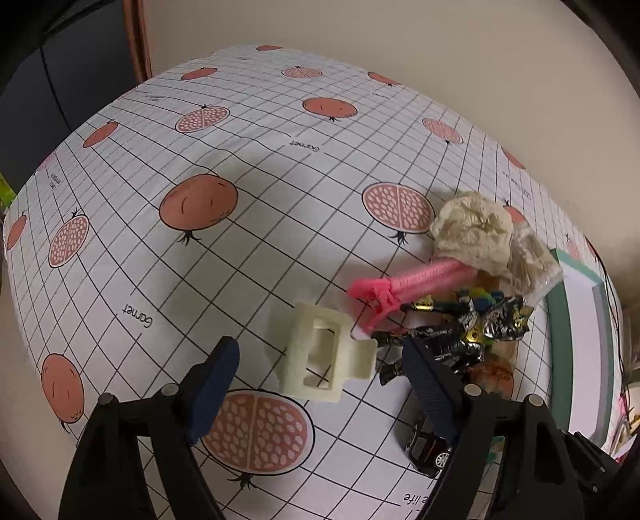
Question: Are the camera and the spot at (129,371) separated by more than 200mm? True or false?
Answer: False.

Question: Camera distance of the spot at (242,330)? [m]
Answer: Approx. 0.149m.

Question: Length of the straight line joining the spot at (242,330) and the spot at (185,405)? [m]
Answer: Approx. 0.088m.

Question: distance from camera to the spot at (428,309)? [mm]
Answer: Approx. 135mm.

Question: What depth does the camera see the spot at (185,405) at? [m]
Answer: Approx. 0.062m.

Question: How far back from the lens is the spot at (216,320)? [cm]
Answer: Approx. 14.9cm.

